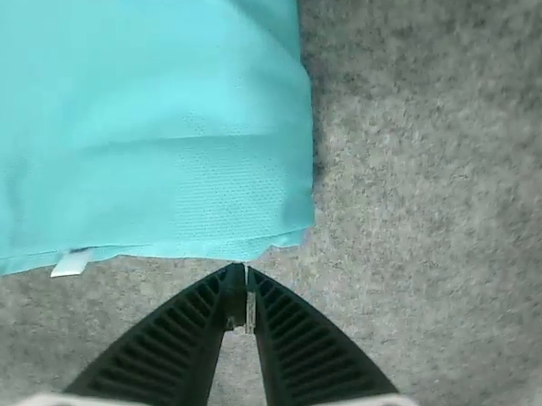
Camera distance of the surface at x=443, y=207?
7.6 inches
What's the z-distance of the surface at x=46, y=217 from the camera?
7.6 inches
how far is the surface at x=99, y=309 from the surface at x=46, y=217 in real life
2.4 inches
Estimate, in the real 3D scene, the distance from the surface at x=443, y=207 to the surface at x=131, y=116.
5.6 inches
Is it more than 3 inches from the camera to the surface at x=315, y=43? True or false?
true
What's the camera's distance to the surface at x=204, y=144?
6.3 inches
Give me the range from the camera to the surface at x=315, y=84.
6.8 inches
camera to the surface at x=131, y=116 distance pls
6.6 inches
